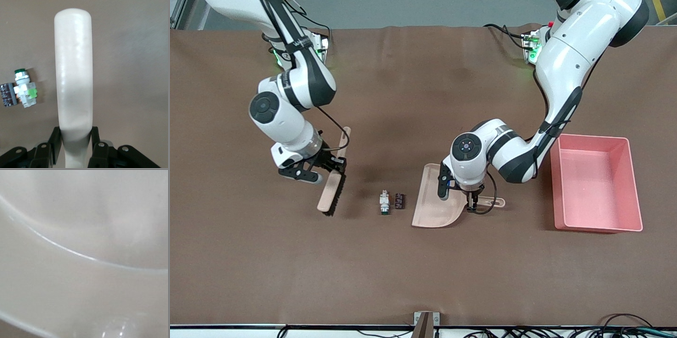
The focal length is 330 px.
the point at x=55, y=284 camera distance (meters) = 0.167
the beige dustpan located at x=166, y=188 range from camera (meters) = 0.167
the point at x=98, y=206 to the beige dustpan located at x=166, y=188 straight line (meters) = 0.038
